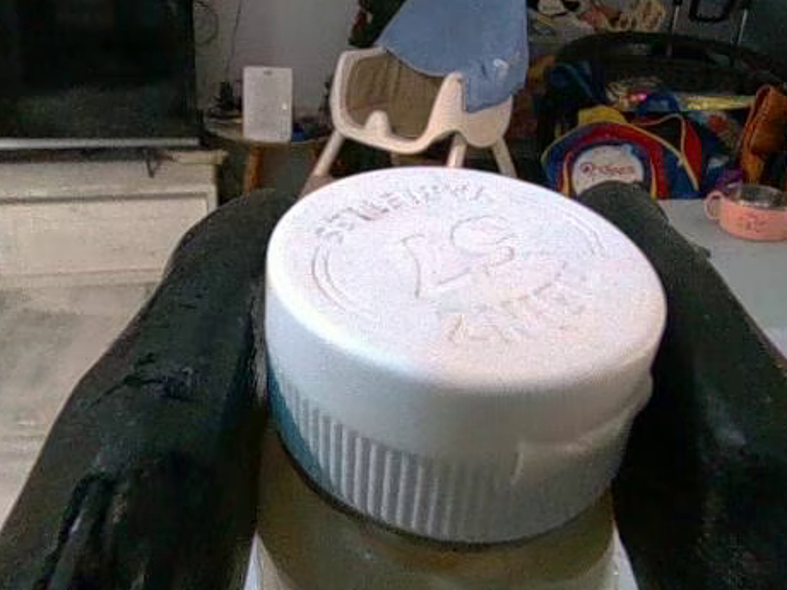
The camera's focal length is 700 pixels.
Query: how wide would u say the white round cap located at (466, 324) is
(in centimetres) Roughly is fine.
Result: 3
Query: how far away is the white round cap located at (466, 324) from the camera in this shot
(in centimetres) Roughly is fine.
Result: 6
